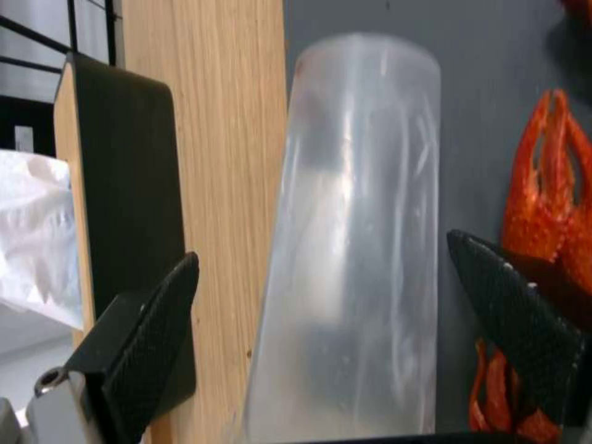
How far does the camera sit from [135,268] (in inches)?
10.60

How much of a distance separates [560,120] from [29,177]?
0.319m

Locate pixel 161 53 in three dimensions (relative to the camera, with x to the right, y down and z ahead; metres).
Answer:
(-0.148, -0.142, 0.332)

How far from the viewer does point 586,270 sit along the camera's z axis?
0.339 feet

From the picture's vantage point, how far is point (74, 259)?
0.249 metres

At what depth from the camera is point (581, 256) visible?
104 mm

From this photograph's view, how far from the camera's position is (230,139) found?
0.262 meters

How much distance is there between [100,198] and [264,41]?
0.544 feet

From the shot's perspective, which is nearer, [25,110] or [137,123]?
[137,123]

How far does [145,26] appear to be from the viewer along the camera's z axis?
0.355 m

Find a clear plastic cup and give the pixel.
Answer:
(358, 234)

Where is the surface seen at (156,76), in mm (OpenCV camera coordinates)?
(-158, -126, 342)

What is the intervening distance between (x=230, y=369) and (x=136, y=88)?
0.718 ft

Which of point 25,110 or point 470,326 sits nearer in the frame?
point 470,326

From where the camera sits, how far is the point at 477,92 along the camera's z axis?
135mm

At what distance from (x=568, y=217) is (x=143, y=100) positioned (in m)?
0.316

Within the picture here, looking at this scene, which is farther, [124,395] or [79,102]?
[79,102]

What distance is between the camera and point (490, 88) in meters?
0.132
